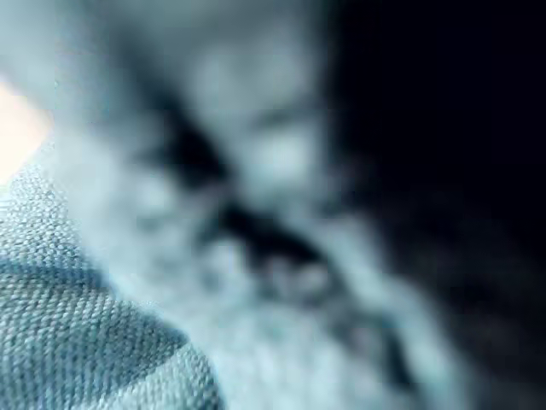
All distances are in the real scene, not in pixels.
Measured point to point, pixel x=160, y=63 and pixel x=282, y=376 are 91 mm apart.
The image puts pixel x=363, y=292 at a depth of 60 mm.
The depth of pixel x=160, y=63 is 68 mm.
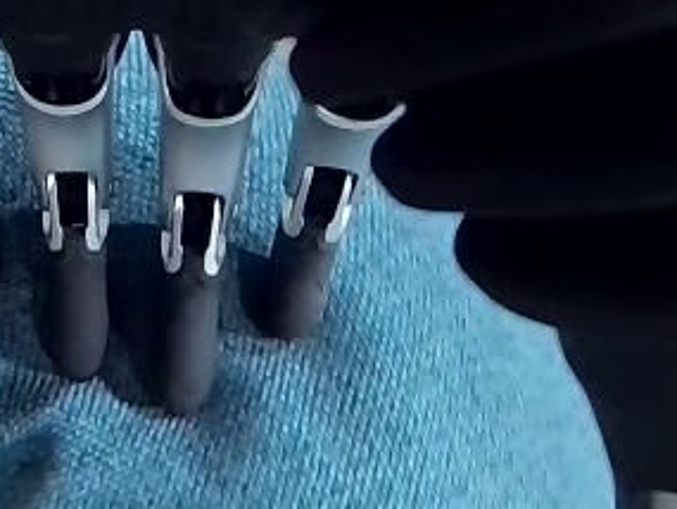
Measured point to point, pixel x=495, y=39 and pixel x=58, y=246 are 100 mm apart.
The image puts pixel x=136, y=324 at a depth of 148 mm.
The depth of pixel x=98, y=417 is 142 mm.
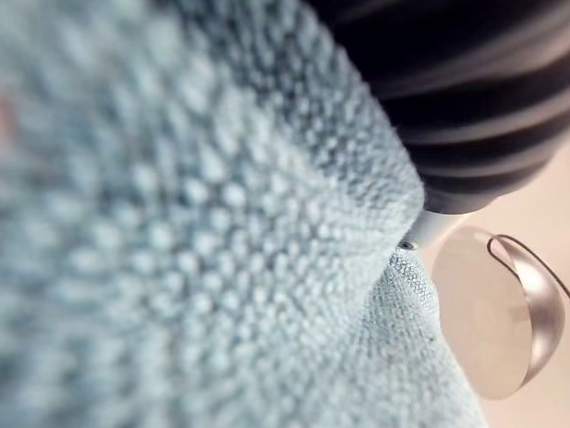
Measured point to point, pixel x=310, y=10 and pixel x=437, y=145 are 43 mm apart.
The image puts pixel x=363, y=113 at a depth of 63 mm.
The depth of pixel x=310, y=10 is 55 mm.
